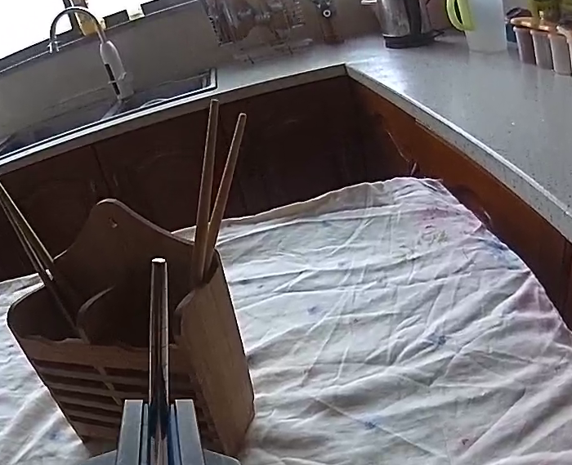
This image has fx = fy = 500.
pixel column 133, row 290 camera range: 0.335 metres
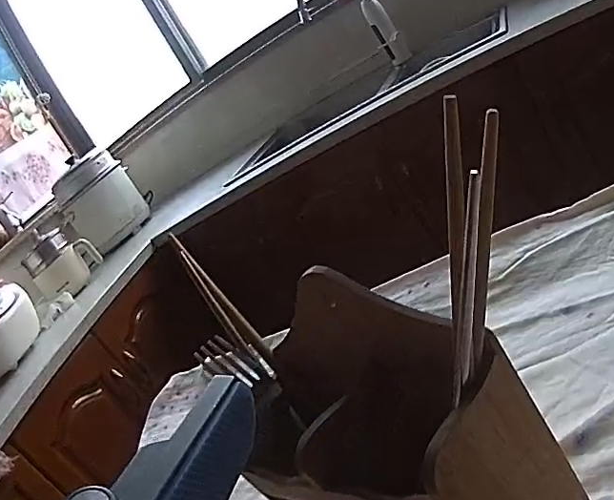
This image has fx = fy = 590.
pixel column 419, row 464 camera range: 0.248 metres
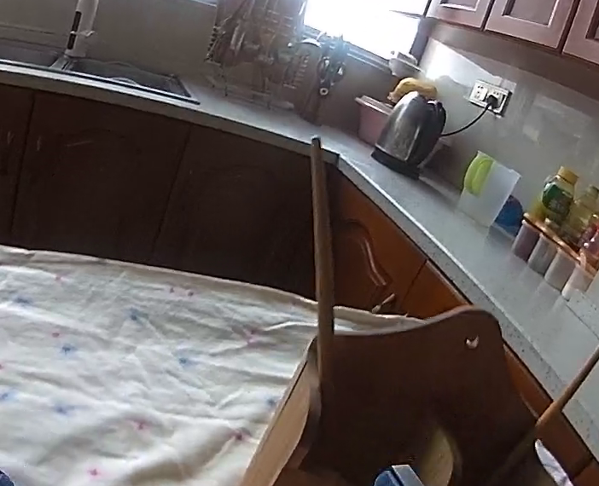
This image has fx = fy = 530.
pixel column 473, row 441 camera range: 0.259 metres
